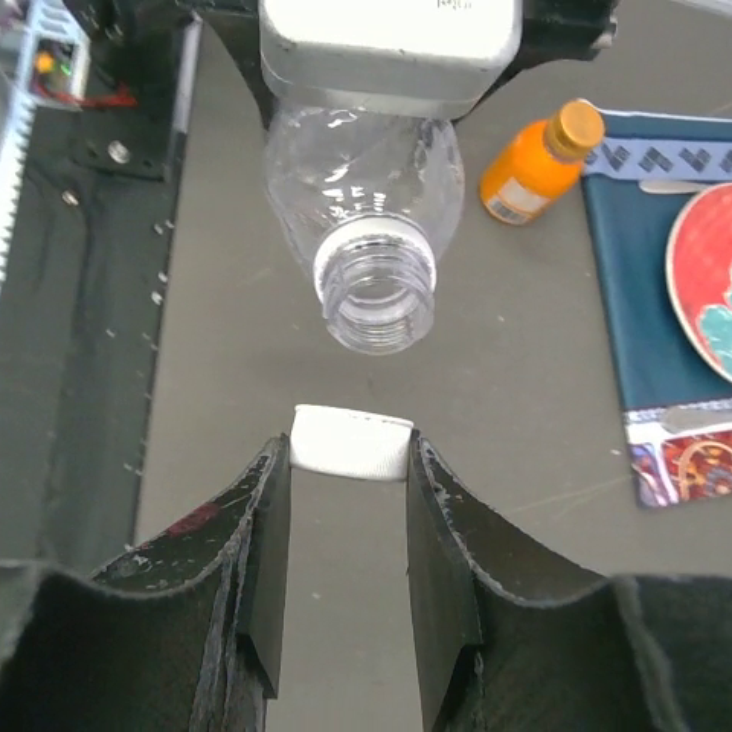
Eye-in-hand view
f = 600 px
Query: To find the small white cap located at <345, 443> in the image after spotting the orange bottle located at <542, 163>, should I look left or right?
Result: left
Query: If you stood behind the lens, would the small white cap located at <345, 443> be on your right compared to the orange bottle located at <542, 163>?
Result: no
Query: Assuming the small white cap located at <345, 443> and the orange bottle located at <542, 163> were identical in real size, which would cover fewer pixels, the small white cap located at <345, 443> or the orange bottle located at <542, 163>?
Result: the orange bottle
